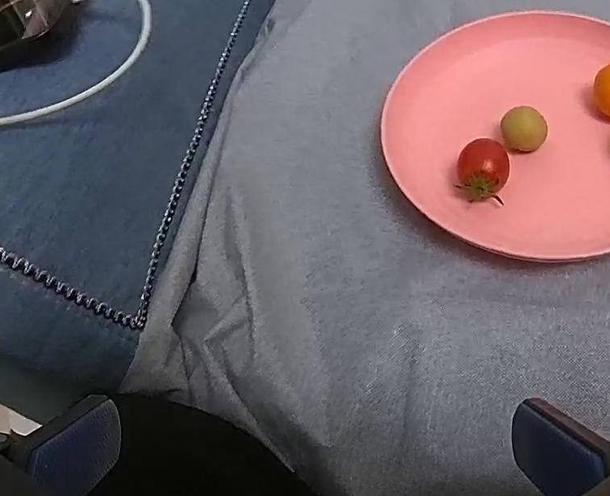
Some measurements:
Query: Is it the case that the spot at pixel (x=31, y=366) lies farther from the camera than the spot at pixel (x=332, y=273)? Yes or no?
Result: No.
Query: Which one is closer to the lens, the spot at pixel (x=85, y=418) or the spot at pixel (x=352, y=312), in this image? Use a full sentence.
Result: Checking the spot at pixel (x=85, y=418) against the spot at pixel (x=352, y=312), the one with less depth is the spot at pixel (x=85, y=418).
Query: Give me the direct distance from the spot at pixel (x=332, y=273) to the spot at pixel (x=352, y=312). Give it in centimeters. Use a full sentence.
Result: A straight line from the spot at pixel (x=332, y=273) to the spot at pixel (x=352, y=312) would be 2.8 centimeters long.
